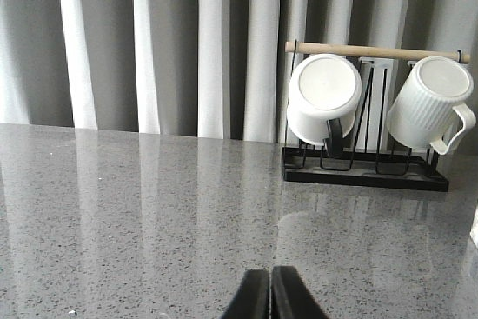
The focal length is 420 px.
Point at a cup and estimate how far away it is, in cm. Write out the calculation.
Position in the image: (437, 87)
Edges: (401, 88), (472, 127)
Span in pixels = √((472 - 401)² + (127 - 88)²) = 81 px
True span ≈ 9.8 cm
Depth = focal length · true span / span in pixels = 420 · 9.8 / 81 = 50.8 cm
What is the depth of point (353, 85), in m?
0.502
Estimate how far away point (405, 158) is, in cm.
68.1
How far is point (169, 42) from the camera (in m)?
0.720
